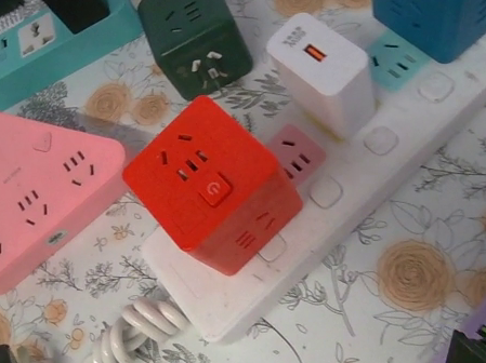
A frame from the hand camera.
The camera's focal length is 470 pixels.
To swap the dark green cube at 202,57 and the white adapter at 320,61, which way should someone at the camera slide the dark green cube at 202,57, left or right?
right
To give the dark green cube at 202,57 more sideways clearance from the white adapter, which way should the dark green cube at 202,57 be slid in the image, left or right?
left
